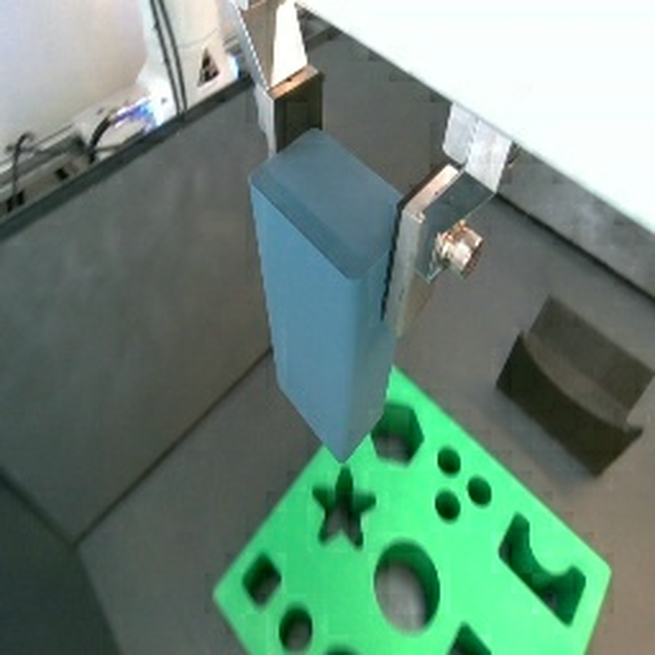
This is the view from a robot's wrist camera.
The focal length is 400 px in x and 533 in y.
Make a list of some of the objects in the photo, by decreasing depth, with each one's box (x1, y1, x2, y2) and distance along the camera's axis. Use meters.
black arch block: [496, 297, 652, 473], 0.447 m
green shape sorter board: [215, 368, 612, 655], 0.322 m

